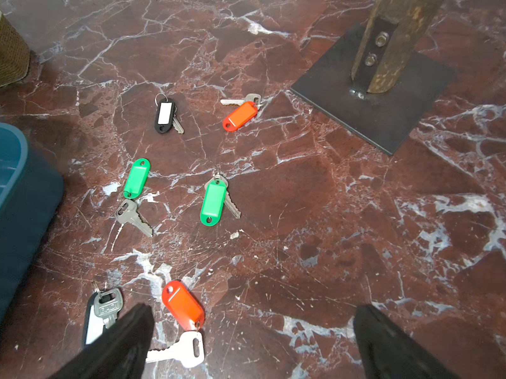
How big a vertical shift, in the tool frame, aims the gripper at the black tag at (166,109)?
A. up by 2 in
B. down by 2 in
A. up by 2 in
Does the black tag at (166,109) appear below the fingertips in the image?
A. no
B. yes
A. no
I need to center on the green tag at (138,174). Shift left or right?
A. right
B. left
B. left
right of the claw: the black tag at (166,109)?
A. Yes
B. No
B. No
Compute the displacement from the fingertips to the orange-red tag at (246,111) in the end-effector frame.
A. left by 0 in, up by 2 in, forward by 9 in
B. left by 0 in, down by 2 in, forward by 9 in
A. left by 0 in, up by 2 in, forward by 9 in
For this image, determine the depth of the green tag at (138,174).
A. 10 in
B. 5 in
A. 10 in
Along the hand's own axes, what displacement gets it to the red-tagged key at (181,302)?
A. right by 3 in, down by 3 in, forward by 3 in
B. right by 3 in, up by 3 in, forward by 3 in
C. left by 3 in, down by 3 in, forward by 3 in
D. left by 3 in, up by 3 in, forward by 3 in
C. left by 3 in, down by 3 in, forward by 3 in
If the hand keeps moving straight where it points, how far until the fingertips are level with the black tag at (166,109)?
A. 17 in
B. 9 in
B. 9 in
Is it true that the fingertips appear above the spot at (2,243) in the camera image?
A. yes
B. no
B. no
